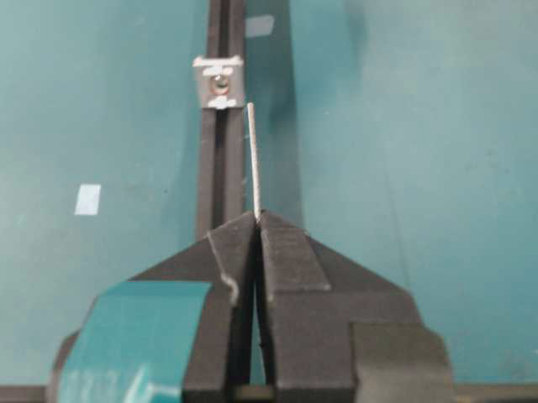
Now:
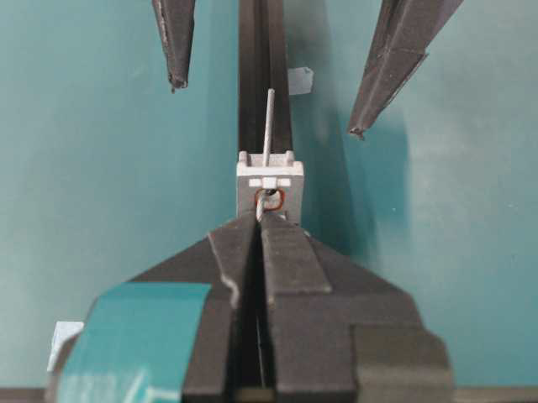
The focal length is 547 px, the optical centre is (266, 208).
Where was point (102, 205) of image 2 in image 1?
[114, 114]
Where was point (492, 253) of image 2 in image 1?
[397, 142]
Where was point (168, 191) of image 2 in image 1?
[161, 105]
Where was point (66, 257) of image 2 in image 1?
[89, 146]
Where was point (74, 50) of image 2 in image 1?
[94, 13]
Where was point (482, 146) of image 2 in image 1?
[397, 72]
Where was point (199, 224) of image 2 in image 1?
[183, 125]
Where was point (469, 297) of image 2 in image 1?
[377, 170]
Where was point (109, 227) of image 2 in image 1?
[119, 128]
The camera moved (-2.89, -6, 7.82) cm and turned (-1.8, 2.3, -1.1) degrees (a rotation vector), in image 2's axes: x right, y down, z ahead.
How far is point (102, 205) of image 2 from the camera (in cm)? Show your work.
Same point in image 1: (114, 114)
Lens distortion: small
With the camera's turn undone = (114, 114) rotated by (1.8, -2.3, 1.1) degrees = (91, 92)
Disparity in y = 92 - 205 = -113 px
Pixels from centre = 92 - 208 = -116 px
Depth = (focal length * move down - pixels from centre * move ahead) / disparity = (547 * (-6) - (-116) * 7.82) / (-113) = (-3282 - (-907.12)) / (-113) = -2374.88 / (-113) = 21.0 cm
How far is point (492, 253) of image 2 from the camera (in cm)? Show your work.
Same point in image 1: (397, 142)
Lens distortion: small
With the camera's turn undone = (397, 142) rotated by (1.8, -2.3, 1.1) degrees = (376, 127)
Disparity in y = 127 - 253 = -126 px
Pixels from centre = 127 - 208 = -81 px
Depth = (focal length * move down - pixels from centre * move ahead) / disparity = (547 * (-6) - (-81) * 7.82) / (-126) = (-3282 - (-633.42)) / (-126) = -2648.58 / (-126) = 21.0 cm
